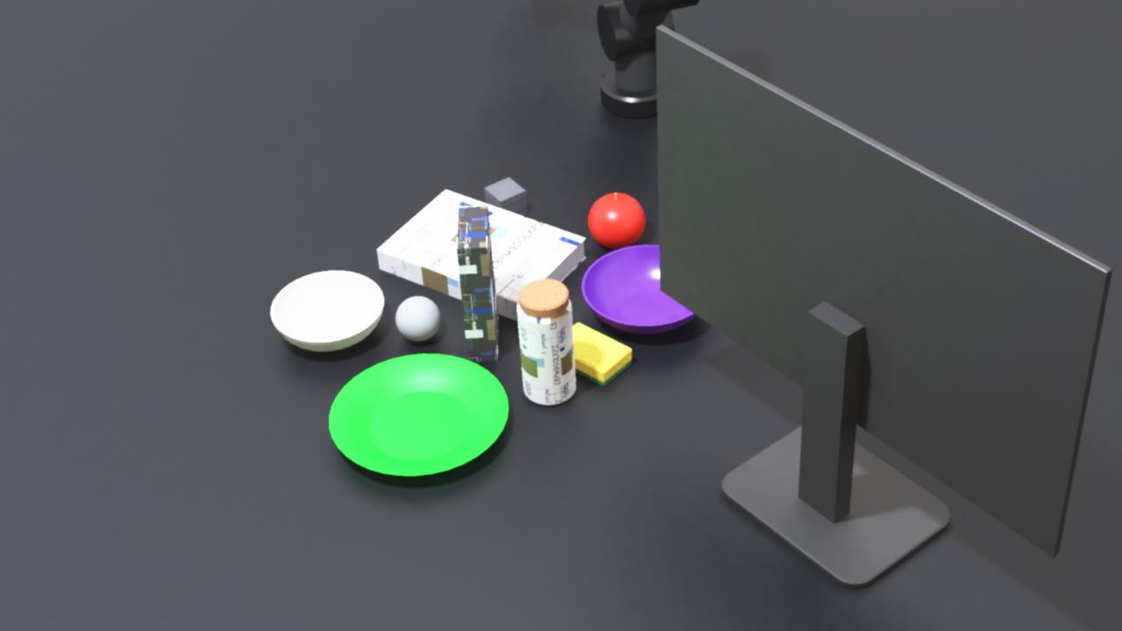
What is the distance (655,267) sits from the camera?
2.311 m

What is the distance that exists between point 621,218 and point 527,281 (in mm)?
157

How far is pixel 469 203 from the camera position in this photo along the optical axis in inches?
95.21

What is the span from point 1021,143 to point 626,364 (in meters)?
0.735

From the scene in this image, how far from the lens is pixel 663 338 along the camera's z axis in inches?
87.75

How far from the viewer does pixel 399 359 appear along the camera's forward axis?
7.165 ft

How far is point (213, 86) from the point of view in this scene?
2749 millimetres

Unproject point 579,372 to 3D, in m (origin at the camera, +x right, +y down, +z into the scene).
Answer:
(0.023, 0.071, 2.181)

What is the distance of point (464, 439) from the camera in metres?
2.097

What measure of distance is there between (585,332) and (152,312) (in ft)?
1.894

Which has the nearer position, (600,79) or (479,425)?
(479,425)

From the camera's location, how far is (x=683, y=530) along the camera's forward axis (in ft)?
6.468

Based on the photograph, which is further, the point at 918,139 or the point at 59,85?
the point at 59,85

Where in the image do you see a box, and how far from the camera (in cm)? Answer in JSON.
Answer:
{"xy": [478, 283], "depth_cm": 213.1}

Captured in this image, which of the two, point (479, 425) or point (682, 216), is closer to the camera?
point (682, 216)

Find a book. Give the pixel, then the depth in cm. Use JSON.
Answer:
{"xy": [512, 247], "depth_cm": 233.7}

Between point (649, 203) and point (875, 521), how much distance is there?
26.32 inches

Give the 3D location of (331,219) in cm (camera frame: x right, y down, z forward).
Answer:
(-31.9, -13.3, 246.1)

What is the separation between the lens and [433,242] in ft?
7.724
